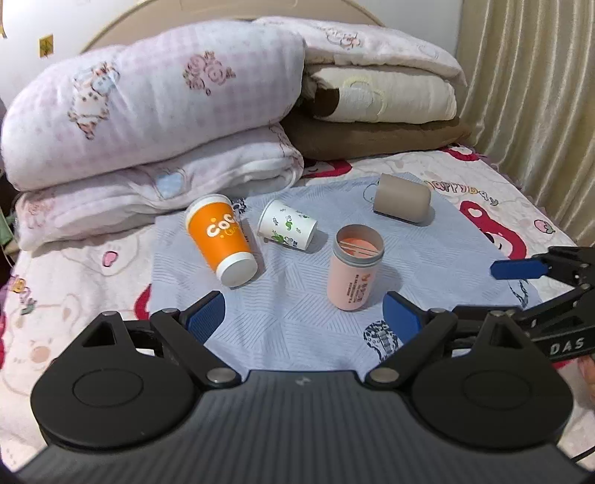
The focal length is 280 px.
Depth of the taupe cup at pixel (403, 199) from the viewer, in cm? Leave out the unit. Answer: 47.8
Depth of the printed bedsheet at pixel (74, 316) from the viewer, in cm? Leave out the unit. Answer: 29.0
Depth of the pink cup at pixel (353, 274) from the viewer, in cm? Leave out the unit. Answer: 30.3
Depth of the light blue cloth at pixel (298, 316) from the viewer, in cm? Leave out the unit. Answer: 35.6
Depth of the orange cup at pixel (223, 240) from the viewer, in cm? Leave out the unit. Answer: 37.5
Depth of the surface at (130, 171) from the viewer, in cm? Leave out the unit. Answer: 44.1
